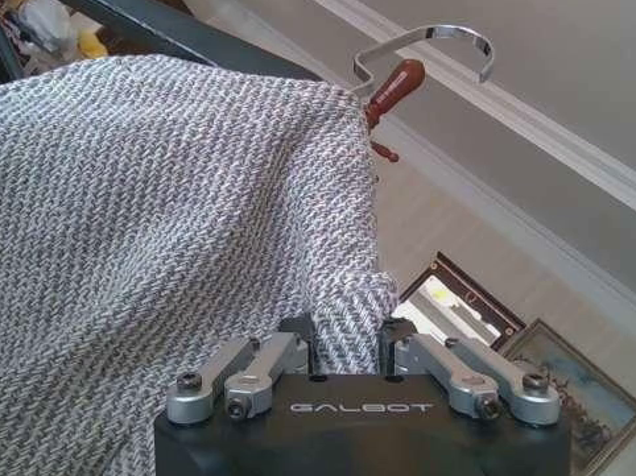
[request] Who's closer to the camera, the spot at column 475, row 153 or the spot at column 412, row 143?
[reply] The spot at column 475, row 153
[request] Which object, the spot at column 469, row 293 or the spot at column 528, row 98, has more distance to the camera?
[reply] The spot at column 469, row 293
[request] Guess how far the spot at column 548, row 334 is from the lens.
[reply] 3.36 meters
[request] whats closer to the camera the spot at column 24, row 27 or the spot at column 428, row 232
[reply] The spot at column 24, row 27
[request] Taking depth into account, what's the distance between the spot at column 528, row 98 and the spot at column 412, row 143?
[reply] 1.44 meters
